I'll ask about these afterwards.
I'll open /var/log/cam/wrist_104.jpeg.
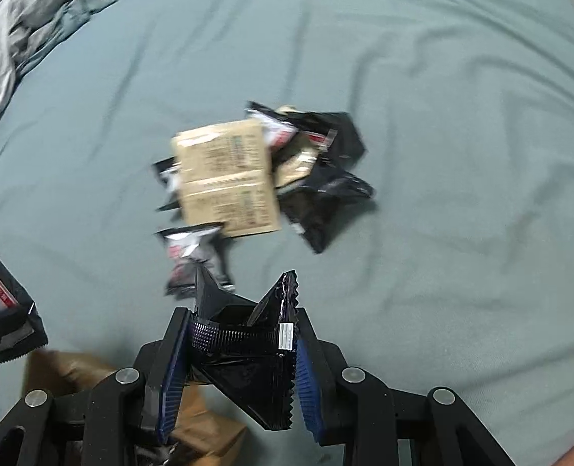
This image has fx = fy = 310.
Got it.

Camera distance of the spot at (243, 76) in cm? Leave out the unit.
33.0
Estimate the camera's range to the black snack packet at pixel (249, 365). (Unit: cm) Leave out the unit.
10.6
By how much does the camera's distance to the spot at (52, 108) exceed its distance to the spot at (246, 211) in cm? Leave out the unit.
13.0
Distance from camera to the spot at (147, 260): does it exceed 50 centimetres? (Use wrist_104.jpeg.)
no
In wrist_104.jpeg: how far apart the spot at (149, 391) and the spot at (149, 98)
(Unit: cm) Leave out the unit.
38.1
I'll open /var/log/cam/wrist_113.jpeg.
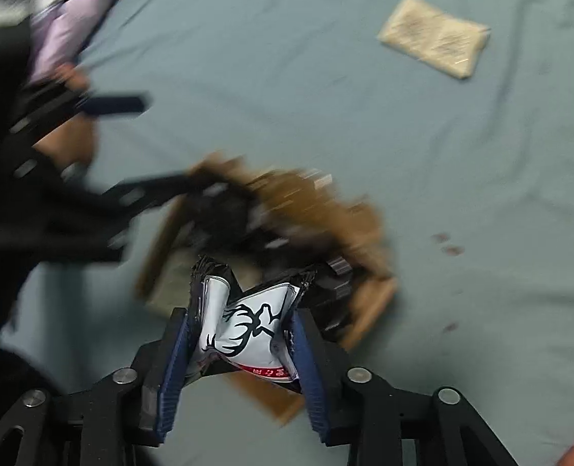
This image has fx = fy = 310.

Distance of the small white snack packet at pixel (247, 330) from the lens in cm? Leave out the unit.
11.4
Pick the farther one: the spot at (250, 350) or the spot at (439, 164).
spot at (439, 164)
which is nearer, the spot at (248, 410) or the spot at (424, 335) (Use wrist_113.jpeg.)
spot at (424, 335)
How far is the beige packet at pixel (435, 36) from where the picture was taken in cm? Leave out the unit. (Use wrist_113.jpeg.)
25.1
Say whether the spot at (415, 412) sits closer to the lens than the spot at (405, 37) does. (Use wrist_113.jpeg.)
yes
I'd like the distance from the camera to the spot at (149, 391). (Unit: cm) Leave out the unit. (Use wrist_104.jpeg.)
7.3
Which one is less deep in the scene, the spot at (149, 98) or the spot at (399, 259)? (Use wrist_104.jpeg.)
spot at (399, 259)
